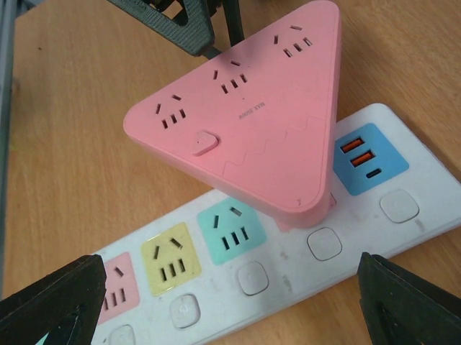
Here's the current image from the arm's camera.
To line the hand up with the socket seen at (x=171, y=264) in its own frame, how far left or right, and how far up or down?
left: 35 millimetres and down: 51 millimetres
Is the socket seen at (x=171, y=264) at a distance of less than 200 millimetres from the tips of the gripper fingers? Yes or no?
yes
